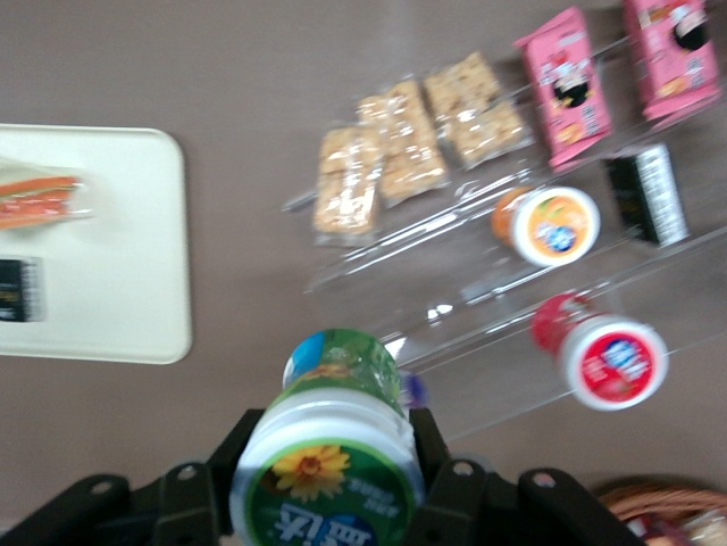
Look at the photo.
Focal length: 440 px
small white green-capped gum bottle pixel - <327, 456>
